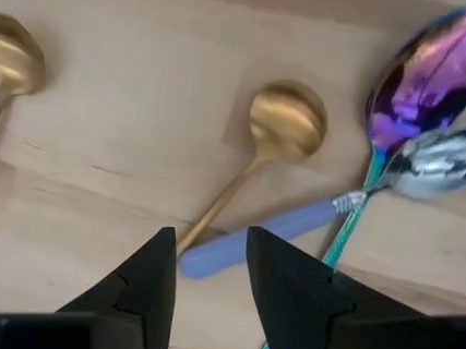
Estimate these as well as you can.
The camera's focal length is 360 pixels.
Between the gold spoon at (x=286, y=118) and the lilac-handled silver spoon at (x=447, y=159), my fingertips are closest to the gold spoon.
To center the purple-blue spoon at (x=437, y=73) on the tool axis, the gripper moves 10 cm right and 4 cm up.
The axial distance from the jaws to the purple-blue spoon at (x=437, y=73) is 6 cm.
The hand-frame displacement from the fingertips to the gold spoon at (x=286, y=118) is 4 cm right, 2 cm up and 8 cm forward.
